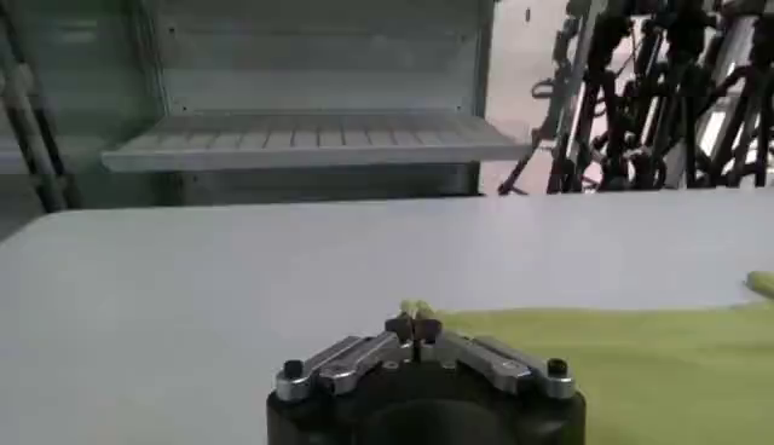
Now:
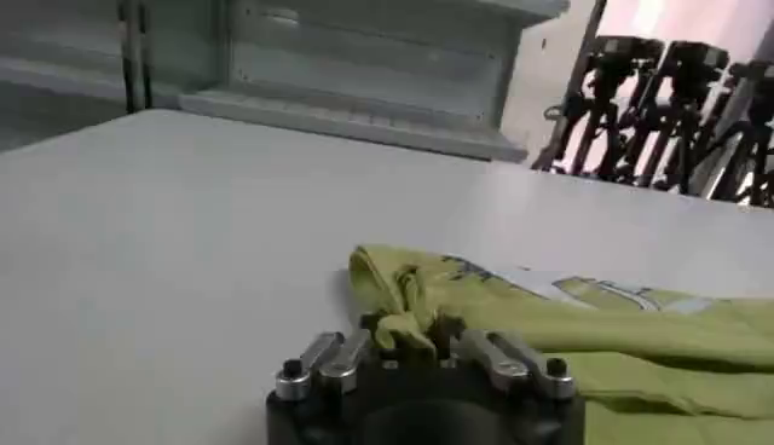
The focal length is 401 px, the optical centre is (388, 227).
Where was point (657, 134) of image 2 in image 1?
[659, 99]
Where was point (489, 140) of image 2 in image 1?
[477, 139]
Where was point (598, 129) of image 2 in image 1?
[597, 107]
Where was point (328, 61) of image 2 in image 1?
[278, 73]
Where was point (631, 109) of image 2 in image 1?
[632, 78]
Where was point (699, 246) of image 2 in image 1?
out of view
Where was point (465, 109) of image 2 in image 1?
[442, 102]
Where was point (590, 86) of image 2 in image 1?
[580, 55]
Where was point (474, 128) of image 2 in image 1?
[457, 122]
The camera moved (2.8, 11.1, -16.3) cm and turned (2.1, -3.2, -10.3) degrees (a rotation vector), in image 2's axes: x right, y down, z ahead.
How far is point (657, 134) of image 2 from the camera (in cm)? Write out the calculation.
Same point in image 1: (659, 99)
Lens distortion: small
Without the rotation = (659, 99) rotated by (-2.1, 3.2, 10.3) degrees = (708, 164)
Disparity in x = 708 - 657 = 51 px
Pixels from centre = 708 - 388 = 320 px
Depth = (focal length × move right - pixels from centre × move ahead) / disparity = (401 × 2.8 - 320 × (-16.3)) / 51 = (1122.8 - (-5216)) / 51 = 6338.8 / 51 = 124.3 cm
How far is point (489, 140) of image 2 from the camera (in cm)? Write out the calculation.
Same point in image 1: (477, 139)
Lens distortion: small
Without the rotation = (477, 139) rotated by (-2.1, 3.2, 10.3) degrees = (513, 172)
Disparity in y = 172 - 140 = 32 px
Pixels from centre = 172 - 227 = -55 px
Depth = (focal length × move down - pixels from centre × move ahead) / disparity = (401 × 11.1 - (-55) × (-16.3)) / 32 = (4451.1 - 896.5) / 32 = 3554.6 / 32 = 111.1 cm
